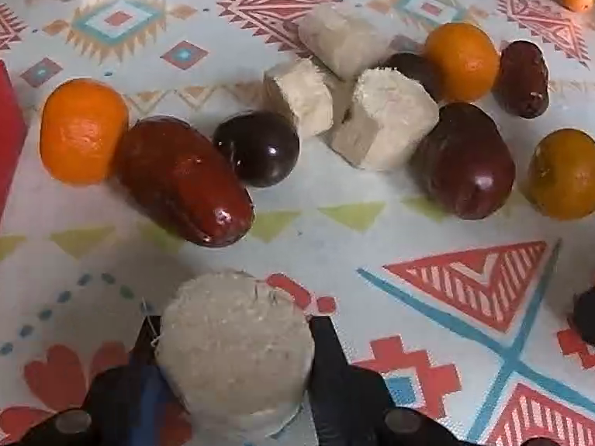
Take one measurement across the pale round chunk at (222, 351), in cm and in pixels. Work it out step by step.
Physical size ≈ 3.2 cm
Endpoints: (160, 339), (311, 369)
Apparent size = √((311 − 160)² + (369 − 339)²) = 154 px
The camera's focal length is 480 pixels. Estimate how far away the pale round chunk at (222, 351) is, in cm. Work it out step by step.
Distance from the camera = focal length × physical size / apparent size = 480 × 3.2 / 154 = 10.0 cm
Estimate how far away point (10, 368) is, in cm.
12.3
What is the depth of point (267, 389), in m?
0.091
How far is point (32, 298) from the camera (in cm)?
13.7
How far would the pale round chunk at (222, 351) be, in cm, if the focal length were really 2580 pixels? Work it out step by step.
Distance from the camera = focal length × physical size / apparent size = 2580 × 3.2 / 154 = 53.6 cm
